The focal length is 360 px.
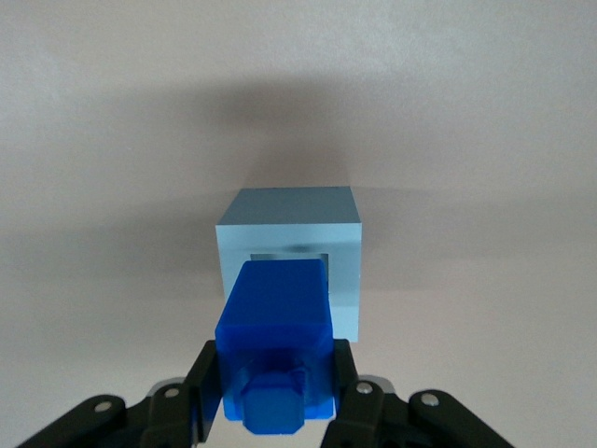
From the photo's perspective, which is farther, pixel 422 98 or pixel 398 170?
pixel 398 170

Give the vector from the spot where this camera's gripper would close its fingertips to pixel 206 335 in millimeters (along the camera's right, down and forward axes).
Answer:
(-85, 56, 199)

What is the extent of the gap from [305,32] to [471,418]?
249 millimetres

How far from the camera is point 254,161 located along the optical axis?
0.288 meters

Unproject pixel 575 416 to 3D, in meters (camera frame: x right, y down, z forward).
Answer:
(0.288, 0.203, 0.377)

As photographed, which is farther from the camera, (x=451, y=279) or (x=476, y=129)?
(x=451, y=279)

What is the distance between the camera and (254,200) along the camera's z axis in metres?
0.269

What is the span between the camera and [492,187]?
11.38 inches

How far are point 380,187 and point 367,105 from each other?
0.211 ft

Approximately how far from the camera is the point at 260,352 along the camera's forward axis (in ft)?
0.457

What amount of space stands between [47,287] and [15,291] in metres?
0.034

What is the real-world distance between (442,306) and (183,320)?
24.7 cm

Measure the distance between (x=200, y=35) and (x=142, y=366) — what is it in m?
0.321

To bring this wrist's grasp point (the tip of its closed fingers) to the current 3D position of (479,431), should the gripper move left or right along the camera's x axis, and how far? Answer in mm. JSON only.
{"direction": "right", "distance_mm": 52}

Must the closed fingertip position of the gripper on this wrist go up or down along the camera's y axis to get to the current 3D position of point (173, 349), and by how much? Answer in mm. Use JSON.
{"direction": "down", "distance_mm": 73}

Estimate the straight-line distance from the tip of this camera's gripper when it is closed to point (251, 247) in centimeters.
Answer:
8.6

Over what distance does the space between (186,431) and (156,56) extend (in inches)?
10.11

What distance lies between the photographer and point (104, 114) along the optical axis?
0.912ft

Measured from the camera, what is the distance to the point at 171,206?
1.000ft

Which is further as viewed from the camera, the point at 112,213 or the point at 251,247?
the point at 112,213

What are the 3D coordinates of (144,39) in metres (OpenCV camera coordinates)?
(-0.115, -0.134, 0.258)

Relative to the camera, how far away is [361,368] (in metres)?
0.362

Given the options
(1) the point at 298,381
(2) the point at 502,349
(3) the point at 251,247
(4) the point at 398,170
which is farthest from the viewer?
(2) the point at 502,349

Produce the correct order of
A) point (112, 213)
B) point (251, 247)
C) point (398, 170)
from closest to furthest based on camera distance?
point (251, 247)
point (398, 170)
point (112, 213)

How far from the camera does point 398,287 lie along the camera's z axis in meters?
0.326

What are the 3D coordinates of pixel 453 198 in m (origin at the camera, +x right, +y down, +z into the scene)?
(0.124, -0.021, 0.293)

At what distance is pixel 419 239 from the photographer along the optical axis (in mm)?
308
